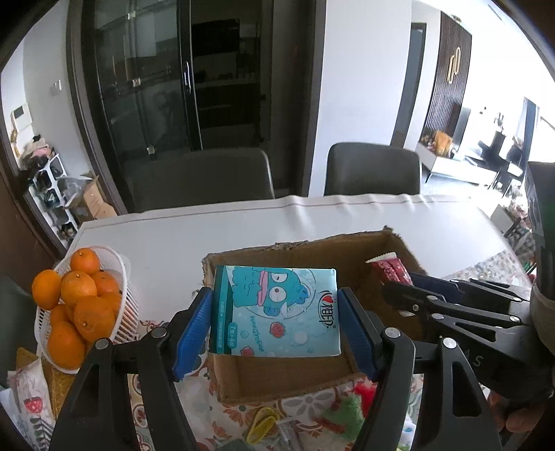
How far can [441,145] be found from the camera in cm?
176.1

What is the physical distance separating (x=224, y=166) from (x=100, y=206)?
1.389m

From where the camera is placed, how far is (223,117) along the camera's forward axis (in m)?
1.448

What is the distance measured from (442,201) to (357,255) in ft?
1.895

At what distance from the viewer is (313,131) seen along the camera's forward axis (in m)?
1.189

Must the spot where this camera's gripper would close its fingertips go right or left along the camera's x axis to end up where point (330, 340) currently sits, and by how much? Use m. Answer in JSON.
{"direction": "right", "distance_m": 0.029}

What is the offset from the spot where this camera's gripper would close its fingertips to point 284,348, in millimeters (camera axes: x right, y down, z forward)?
(5, 22, -34)

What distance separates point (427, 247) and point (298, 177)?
1.220 meters

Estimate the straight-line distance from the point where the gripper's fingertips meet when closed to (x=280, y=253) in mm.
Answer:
96

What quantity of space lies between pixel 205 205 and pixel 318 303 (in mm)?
458

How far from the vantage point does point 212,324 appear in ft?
0.333

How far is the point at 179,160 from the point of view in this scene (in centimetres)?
45.8

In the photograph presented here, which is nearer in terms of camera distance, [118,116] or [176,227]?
[176,227]

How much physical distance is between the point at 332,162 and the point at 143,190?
1.679 feet

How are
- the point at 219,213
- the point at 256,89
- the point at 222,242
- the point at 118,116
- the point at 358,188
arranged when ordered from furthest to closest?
the point at 256,89 > the point at 118,116 > the point at 358,188 > the point at 219,213 > the point at 222,242

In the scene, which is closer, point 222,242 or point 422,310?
point 422,310

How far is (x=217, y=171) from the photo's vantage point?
1.577 feet

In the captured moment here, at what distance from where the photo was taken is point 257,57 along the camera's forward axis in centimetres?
102.1

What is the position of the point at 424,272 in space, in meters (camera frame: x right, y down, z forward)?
(0.169, 0.041, 0.197)

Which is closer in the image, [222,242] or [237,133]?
[222,242]

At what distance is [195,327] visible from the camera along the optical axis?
0.083 metres

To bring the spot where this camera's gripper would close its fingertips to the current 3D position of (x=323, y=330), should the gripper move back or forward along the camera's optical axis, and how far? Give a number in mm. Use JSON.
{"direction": "back", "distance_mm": 29}

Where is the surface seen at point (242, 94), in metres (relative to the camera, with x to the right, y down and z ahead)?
(-0.243, -1.047, 1.317)

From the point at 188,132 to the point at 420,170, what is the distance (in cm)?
127.8

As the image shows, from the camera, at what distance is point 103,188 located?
1185 mm

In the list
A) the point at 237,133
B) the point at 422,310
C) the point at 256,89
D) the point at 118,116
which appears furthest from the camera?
the point at 237,133

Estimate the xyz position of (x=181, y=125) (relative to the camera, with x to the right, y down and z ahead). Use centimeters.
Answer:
(-58.9, -69.6, 112.1)
